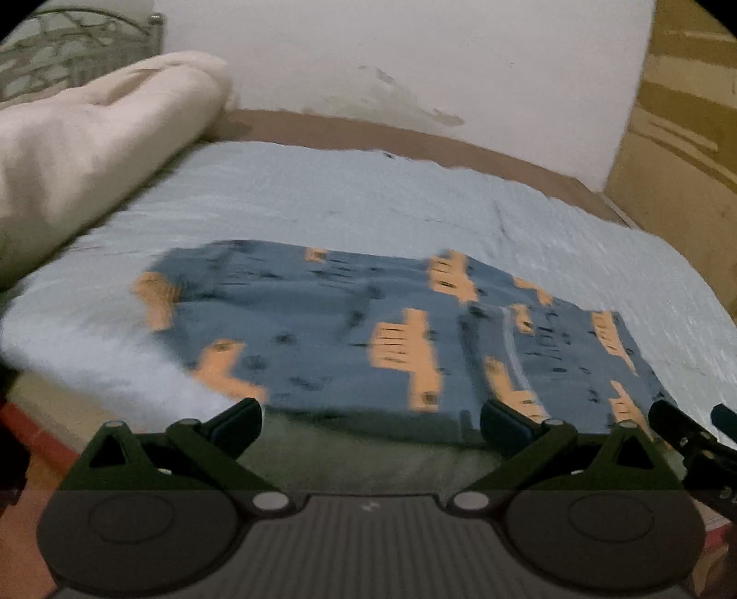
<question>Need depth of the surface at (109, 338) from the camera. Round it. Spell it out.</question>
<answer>Nineteen centimetres</answer>
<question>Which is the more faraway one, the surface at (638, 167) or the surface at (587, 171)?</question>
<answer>The surface at (587, 171)</answer>
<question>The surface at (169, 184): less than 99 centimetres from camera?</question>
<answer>Yes</answer>
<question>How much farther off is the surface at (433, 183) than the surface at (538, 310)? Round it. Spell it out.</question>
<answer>Twenty-seven centimetres</answer>
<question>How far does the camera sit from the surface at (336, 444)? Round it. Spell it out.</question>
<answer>Eighteen centimetres</answer>
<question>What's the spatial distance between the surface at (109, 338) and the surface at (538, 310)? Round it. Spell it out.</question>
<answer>Thirty-six centimetres</answer>
